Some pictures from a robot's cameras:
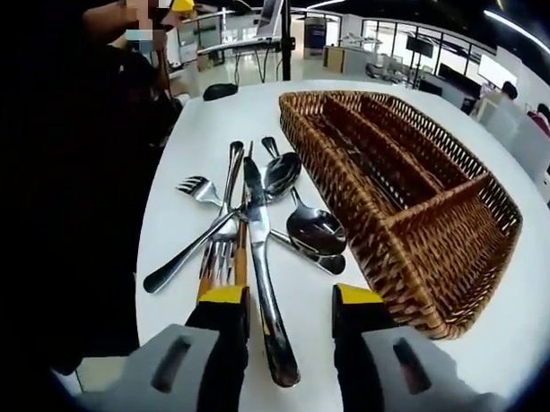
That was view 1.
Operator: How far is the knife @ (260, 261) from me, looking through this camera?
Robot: 15.0 cm
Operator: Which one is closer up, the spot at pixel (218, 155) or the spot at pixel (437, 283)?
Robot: the spot at pixel (437, 283)
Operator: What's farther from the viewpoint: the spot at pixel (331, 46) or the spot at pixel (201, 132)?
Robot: the spot at pixel (331, 46)
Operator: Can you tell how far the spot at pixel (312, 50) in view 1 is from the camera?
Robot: 448.7 cm
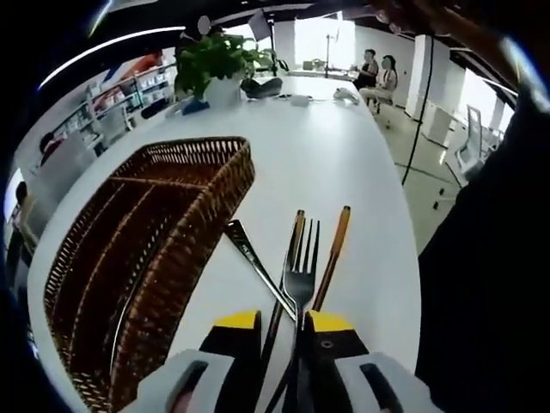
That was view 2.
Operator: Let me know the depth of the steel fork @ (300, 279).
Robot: 14.1 cm
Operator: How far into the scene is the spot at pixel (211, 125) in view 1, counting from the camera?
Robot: 32.1 cm
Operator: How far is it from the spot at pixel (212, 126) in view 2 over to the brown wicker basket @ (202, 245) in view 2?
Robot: 38.1 cm
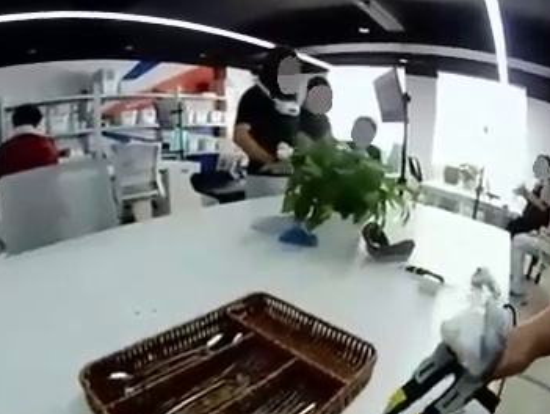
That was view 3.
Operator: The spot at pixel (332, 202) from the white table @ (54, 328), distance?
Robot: 72.6 cm
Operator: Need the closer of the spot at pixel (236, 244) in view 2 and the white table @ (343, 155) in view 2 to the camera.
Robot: the spot at pixel (236, 244) in view 2
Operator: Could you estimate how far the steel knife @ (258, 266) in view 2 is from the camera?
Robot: 15.0 cm
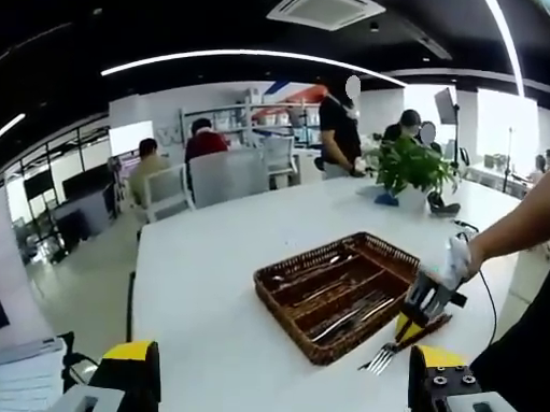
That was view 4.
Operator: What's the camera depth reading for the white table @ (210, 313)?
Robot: 41.2 cm
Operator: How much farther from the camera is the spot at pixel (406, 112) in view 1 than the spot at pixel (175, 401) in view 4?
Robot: 4.8 cm
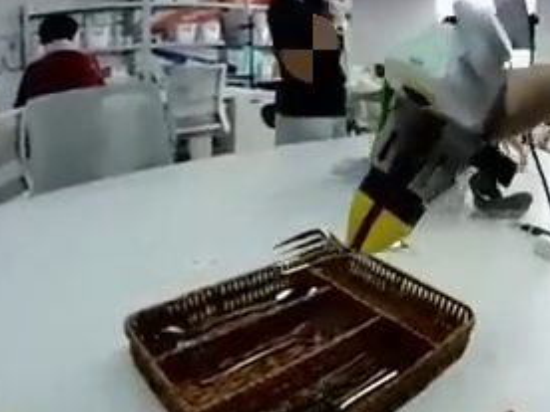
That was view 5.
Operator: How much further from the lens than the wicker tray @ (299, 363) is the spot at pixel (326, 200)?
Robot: 53.6 cm
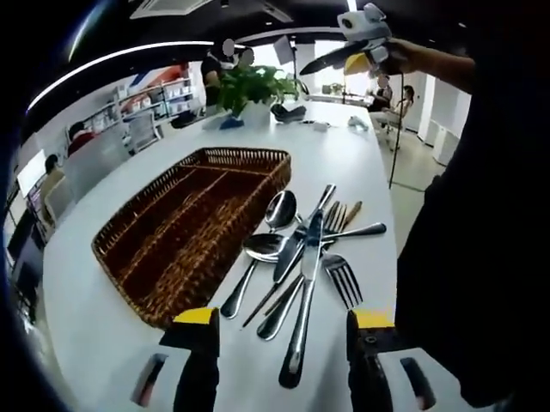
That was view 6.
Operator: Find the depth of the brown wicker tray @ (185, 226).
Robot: 22.9 cm
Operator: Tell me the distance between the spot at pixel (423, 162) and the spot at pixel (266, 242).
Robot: 331.4 cm
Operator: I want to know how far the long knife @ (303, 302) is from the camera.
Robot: 17.6 cm
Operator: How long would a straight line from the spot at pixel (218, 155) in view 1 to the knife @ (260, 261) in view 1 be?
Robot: 16.8 cm
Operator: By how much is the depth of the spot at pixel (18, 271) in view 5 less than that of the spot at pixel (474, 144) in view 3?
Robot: 353.7 cm
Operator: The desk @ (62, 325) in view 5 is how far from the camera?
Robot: 48.1 cm
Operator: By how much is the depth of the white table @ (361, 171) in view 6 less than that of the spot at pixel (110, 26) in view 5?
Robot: 359.1 cm
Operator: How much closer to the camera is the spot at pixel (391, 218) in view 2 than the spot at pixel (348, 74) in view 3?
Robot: 510.0 cm
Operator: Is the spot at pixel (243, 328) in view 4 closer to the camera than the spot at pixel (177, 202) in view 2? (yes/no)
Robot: no
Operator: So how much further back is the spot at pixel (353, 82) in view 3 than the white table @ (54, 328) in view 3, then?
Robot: 475.7 cm
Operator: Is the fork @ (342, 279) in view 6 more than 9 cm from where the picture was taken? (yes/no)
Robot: yes
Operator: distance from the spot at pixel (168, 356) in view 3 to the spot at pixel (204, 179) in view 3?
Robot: 197.6 cm
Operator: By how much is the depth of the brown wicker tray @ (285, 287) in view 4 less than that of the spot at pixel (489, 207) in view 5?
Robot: 46.0 cm
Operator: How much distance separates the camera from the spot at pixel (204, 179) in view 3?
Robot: 233.1 cm
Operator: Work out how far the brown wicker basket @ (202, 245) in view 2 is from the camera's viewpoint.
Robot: 14.4 cm
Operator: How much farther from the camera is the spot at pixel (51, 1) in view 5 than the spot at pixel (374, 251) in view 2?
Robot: 346.4 cm
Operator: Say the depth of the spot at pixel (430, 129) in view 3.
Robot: 463.3 cm
